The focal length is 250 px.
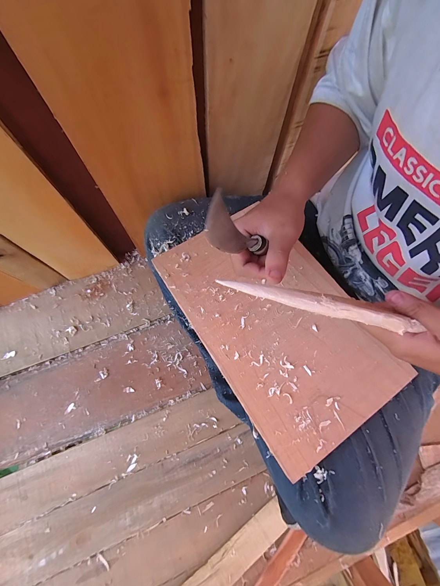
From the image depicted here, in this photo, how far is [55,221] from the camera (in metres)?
0.403

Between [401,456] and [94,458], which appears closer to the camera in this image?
[401,456]

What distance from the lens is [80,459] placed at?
0.484 m

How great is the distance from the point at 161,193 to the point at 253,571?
2.208 ft

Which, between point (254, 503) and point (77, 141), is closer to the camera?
point (77, 141)

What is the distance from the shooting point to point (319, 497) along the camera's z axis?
0.946 feet

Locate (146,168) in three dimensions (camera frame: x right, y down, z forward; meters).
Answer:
(-0.111, -0.190, 0.386)

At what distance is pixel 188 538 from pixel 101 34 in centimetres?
72.0

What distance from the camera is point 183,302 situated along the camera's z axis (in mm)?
350

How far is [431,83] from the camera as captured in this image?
187mm

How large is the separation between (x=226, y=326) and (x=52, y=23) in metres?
0.341

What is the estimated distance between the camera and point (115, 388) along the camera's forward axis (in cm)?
52.8

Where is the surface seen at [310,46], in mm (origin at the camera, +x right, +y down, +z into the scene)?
(119, -324, 332)

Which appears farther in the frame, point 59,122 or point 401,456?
point 401,456

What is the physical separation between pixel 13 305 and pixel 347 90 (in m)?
0.717

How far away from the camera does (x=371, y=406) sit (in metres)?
0.306

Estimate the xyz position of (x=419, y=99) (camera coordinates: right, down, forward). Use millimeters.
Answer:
(157, -153, 200)

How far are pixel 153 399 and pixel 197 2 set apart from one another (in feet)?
1.922

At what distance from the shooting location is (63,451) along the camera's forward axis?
49.4 centimetres

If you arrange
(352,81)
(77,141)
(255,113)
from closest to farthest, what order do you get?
(352,81) < (77,141) < (255,113)

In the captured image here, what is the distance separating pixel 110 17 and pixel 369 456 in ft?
1.733

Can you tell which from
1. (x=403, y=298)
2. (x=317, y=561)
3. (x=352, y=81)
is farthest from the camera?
(x=317, y=561)

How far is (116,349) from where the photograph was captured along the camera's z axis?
550 millimetres
